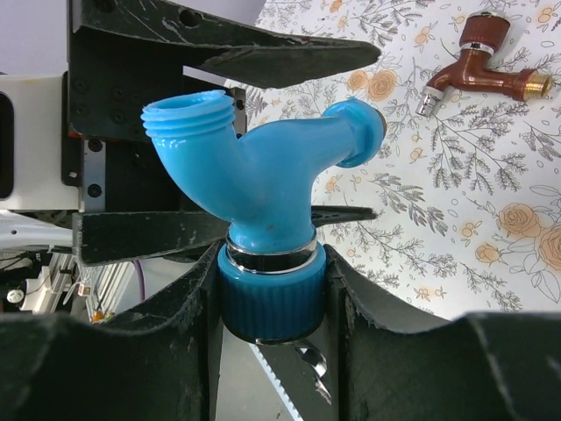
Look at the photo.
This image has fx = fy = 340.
From where the picture was taken, the spot at (307, 203) is about 10.4 centimeters away.
The spot at (152, 194) is at a depth of 16.7 centimeters.
Of the spot at (49, 192) and the spot at (369, 338), the one in front from the camera's view is the spot at (369, 338).
